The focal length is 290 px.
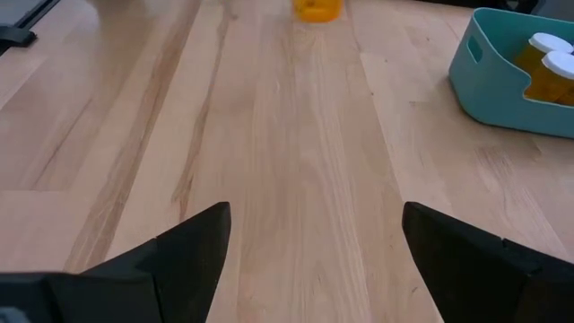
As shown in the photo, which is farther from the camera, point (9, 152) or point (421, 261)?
point (9, 152)

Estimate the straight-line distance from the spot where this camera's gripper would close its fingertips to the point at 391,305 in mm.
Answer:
142

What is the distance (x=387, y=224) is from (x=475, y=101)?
19.8cm

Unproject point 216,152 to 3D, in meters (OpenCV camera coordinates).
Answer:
(-0.067, -0.009, 0.270)

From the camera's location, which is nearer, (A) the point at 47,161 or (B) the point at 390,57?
(A) the point at 47,161

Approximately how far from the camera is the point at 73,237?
8.16 inches

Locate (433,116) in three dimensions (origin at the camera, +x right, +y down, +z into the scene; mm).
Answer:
(172, -55, 344)

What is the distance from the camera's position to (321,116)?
318 mm

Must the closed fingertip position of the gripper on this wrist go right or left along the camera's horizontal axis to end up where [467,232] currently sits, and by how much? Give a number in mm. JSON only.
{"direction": "right", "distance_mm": 37}

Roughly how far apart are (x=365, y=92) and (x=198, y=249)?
0.320 metres

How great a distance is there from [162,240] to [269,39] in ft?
1.249

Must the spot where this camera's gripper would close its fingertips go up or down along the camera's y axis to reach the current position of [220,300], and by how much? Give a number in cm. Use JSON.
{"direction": "down", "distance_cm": 7.4}

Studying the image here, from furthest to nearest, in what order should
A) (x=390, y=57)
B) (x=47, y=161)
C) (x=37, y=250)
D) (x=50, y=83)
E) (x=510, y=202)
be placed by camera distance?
(x=390, y=57) > (x=50, y=83) > (x=510, y=202) > (x=47, y=161) > (x=37, y=250)

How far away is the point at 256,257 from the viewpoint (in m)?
0.215

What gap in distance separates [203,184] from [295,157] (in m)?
0.088

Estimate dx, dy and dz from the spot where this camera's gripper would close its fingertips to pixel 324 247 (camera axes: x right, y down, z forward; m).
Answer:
(0.017, 0.047, 0.118)

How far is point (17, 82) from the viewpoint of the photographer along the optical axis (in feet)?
0.963

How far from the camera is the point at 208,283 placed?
85mm

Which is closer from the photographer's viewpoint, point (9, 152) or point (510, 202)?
point (9, 152)

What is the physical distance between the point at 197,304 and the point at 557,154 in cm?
41.7

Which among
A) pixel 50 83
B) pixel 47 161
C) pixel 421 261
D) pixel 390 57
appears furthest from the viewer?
pixel 390 57

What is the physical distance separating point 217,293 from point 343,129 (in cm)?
19.9

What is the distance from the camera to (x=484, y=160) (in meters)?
0.309

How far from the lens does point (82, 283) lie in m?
0.041

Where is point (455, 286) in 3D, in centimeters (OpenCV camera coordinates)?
(4.5, 3.4, 7.8)

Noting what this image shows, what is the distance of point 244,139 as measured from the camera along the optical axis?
284 millimetres

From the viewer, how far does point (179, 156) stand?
0.859 ft
